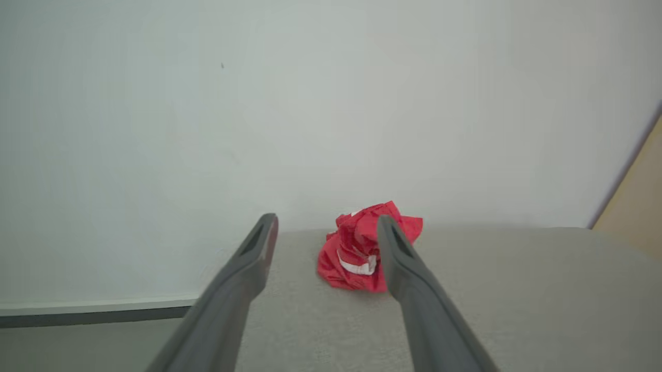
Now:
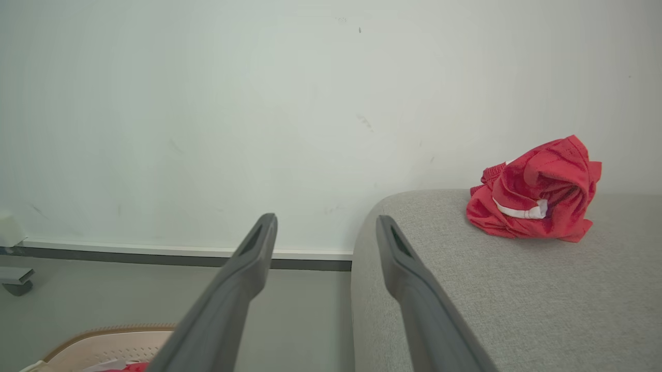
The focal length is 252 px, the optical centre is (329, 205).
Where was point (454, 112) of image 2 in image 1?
[323, 155]
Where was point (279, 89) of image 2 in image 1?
[126, 115]
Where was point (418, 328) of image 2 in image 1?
on the gripper
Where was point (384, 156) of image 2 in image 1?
[257, 193]
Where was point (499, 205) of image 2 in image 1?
[340, 259]
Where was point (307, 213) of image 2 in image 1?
[171, 253]
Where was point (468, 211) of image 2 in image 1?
[319, 261]
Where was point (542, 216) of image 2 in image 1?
[370, 272]
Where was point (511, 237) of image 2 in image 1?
[351, 289]
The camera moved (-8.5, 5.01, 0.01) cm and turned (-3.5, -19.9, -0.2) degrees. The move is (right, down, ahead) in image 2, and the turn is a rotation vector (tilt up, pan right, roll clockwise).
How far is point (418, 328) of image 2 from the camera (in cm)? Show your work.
Same point in image 1: it moves with the camera, so can't triangulate
Depth: about 6.5 cm
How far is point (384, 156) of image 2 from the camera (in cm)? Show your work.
Same point in image 1: (257, 193)
Lens distortion: small
With the camera's turn undone = (257, 193) rotated by (3.5, 19.9, 0.2) degrees = (346, 178)
Disparity in x = 346 - 384 = -38 px
Pixels from centre = 346 - 329 = 17 px
Depth = (focal length * move right - pixels from centre * move ahead) / disparity = (252 * (-8.5) - 17 * 0.01) / (-38) = (-2142 - 0.17) / (-38) = -2142.17 / (-38) = 56.4 cm
